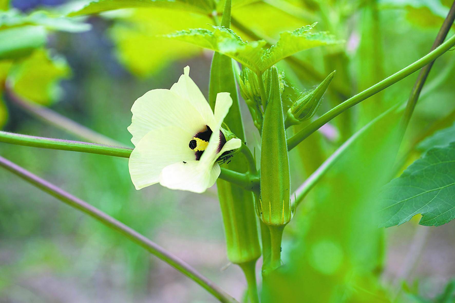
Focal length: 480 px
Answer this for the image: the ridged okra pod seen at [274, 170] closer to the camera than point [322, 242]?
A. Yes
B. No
B.
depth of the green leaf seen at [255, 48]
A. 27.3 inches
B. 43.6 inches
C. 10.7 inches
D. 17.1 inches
C.
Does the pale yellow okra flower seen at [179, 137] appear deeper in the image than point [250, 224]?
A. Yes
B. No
B.
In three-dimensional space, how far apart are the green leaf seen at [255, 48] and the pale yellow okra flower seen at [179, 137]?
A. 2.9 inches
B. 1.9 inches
A.
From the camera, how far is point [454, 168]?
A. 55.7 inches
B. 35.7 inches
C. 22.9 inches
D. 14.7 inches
D.
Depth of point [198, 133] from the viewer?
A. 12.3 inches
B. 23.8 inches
A.
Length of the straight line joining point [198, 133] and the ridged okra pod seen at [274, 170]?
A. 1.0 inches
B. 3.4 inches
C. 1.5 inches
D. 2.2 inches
D.
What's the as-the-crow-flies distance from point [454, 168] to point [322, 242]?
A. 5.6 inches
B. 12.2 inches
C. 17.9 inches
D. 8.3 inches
D.
